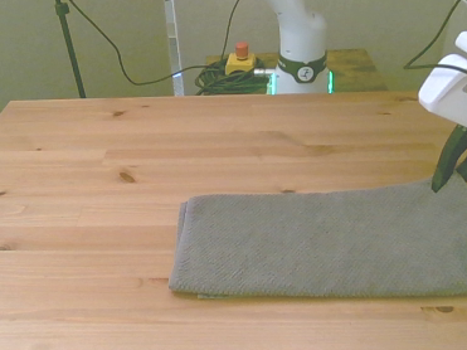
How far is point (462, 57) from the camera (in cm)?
59.1
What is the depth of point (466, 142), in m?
0.639
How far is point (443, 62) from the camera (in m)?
0.609
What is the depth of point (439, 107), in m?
0.606
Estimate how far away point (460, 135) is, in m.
0.638
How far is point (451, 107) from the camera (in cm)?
60.7
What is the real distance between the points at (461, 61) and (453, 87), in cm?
3.2
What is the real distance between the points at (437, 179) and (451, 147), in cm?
4.8
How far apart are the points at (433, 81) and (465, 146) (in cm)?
10.3
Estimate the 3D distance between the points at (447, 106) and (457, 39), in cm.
8.5
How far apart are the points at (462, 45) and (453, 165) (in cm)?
15.7
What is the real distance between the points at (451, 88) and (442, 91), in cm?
1.2
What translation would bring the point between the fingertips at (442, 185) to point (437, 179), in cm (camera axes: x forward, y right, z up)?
-1.0, -1.1, 0.9
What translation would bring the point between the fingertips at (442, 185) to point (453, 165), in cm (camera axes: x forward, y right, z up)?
-2.6, 0.4, 2.9
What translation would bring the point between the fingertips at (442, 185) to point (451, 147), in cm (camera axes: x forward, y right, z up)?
-2.7, 0.0, 5.2
